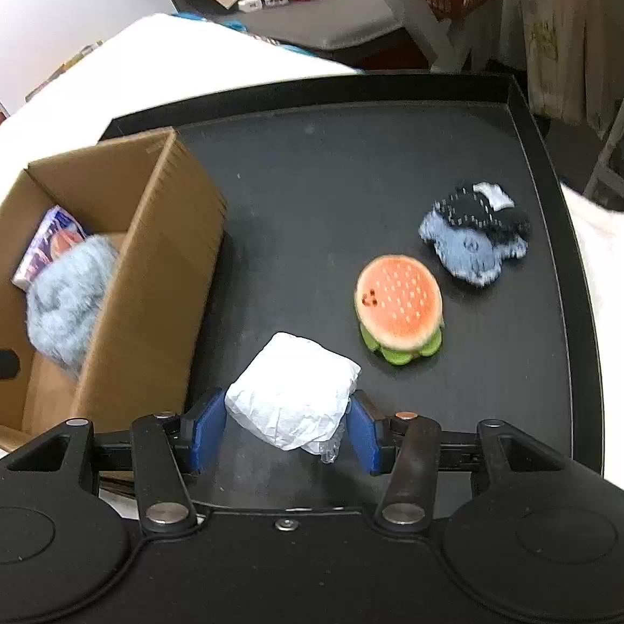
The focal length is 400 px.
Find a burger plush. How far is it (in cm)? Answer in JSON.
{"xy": [400, 312], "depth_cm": 20.8}
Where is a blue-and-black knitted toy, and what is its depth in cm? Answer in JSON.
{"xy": [476, 236], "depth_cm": 22.8}
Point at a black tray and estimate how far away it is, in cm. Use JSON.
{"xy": [330, 172], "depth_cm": 30.2}
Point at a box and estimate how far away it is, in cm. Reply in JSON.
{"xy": [147, 269], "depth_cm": 19.5}
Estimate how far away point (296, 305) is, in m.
0.26
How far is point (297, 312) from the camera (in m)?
0.26
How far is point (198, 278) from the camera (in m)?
0.24
